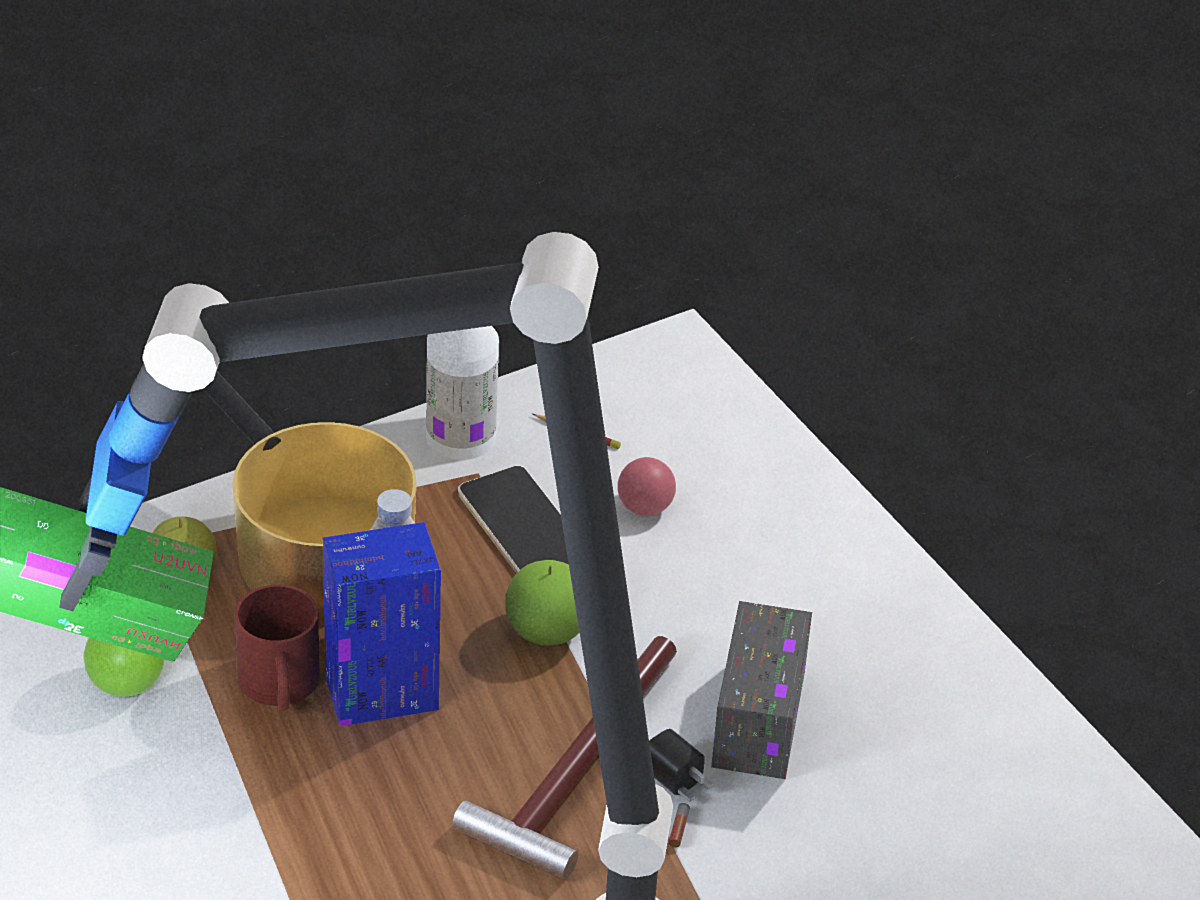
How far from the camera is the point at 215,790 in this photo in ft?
8.986

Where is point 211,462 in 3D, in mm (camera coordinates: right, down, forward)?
(-537, 17, 4324)

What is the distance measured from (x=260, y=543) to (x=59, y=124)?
2182 millimetres

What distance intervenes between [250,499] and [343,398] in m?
1.483

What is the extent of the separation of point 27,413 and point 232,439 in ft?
0.960

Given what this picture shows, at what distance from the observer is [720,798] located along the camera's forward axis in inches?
108.59

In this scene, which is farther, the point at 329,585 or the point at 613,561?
the point at 329,585

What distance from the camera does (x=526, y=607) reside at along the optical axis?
9.326 ft

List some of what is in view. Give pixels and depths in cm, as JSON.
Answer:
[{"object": "ball", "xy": [646, 486], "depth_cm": 298.7}, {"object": "box", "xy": [761, 690], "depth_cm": 274.9}]

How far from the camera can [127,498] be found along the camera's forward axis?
2.306m

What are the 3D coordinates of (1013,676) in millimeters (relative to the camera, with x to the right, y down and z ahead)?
(381, 209, 2886)

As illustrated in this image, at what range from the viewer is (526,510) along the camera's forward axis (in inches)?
118.53

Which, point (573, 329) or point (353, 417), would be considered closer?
point (573, 329)

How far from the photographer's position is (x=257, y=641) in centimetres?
276.5

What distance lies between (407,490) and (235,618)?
244 millimetres

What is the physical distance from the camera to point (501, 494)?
3026mm

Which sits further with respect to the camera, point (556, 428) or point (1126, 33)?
point (1126, 33)

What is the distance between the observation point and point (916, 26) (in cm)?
520.2
